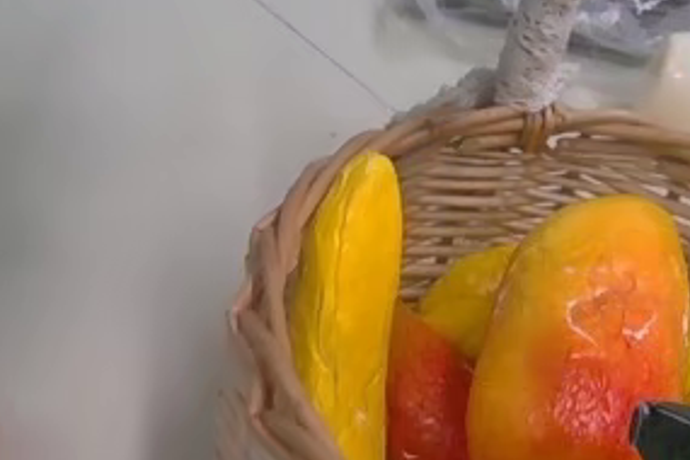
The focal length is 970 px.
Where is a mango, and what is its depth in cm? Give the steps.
Location: (587, 330)
Endpoints: (492, 324), (681, 385)
Size in pixels = √((681 - 492)² + (385 - 324)²) = 199 px
Actual size ≈ 4.9 cm
Depth = focal length · actual size / size in pixels = 970 · 4.9 / 199 = 23.9 cm
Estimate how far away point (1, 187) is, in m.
0.400
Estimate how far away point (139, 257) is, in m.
0.379
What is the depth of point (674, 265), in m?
0.259
